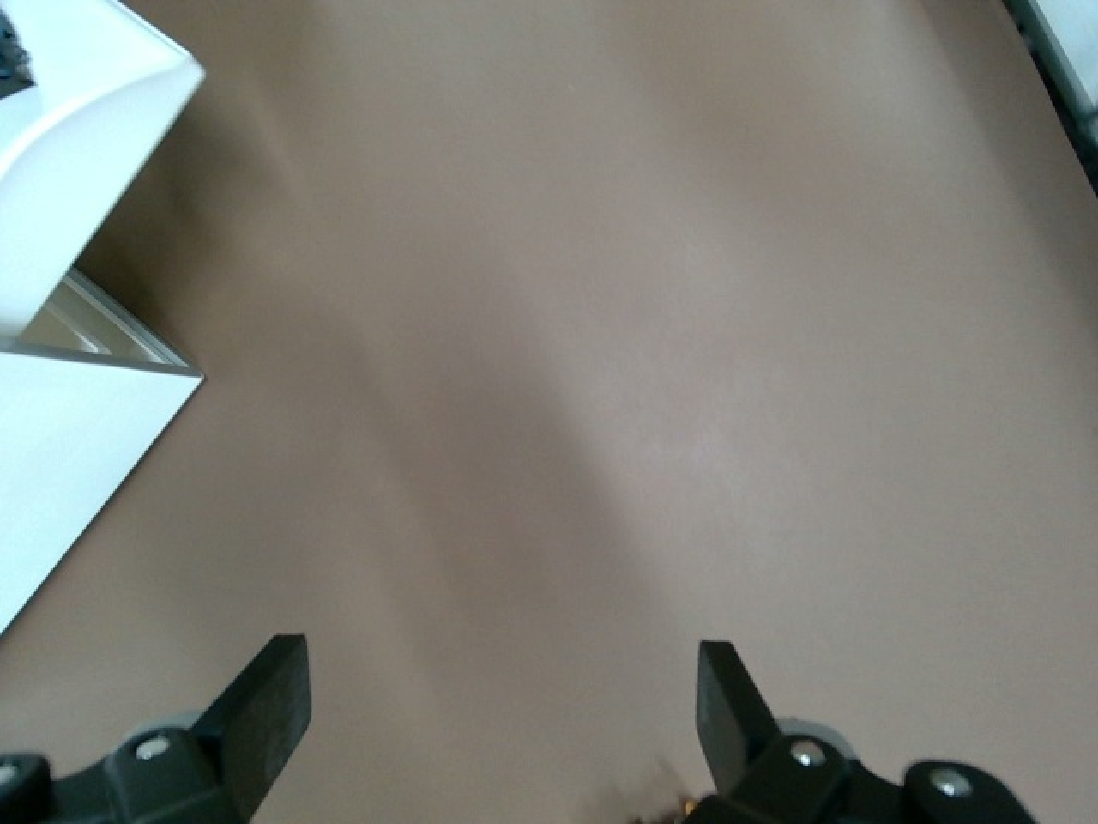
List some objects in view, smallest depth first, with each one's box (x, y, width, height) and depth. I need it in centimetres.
1. white cabinet: [0, 0, 202, 632]; 38.3 cm
2. white drawer: [0, 271, 202, 361]; 38.3 cm

